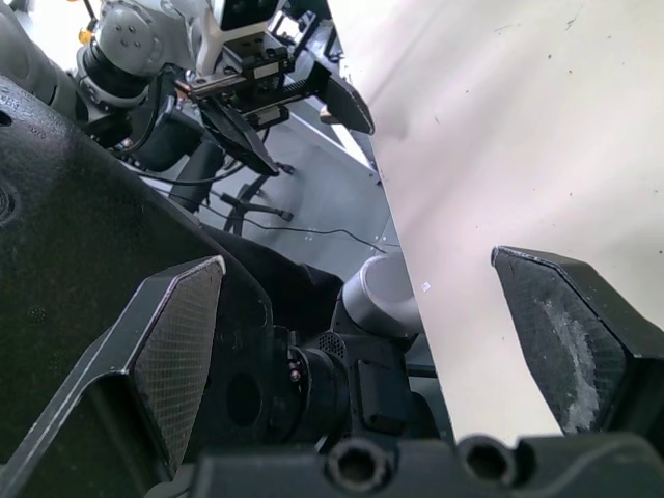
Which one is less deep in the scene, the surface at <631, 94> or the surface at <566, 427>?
surface at <566, 427>
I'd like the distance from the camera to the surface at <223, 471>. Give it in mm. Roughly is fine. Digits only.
46
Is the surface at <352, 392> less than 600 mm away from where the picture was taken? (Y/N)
Y
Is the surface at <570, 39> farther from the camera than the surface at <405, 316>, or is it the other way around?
surface at <405, 316>
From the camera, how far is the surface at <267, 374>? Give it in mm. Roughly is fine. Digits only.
268
